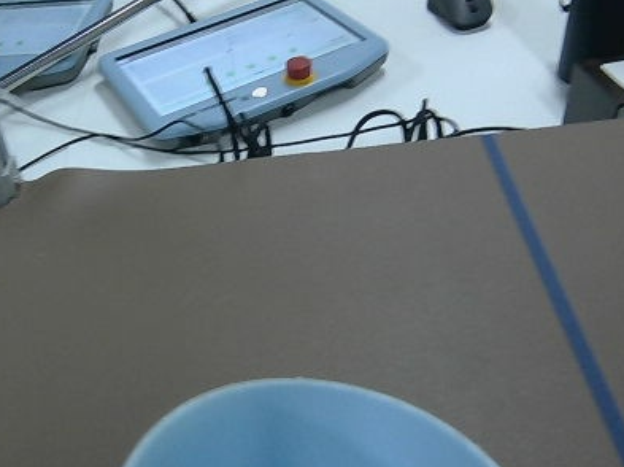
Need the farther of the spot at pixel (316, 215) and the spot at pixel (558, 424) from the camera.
the spot at pixel (316, 215)
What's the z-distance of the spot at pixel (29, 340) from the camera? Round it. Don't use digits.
forty-five centimetres
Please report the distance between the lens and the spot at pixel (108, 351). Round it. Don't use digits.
forty-four centimetres
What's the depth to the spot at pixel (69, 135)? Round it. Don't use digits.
eighty centimetres
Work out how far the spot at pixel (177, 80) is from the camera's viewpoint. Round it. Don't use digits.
eighty-two centimetres
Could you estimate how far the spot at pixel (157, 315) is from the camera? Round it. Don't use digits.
forty-six centimetres
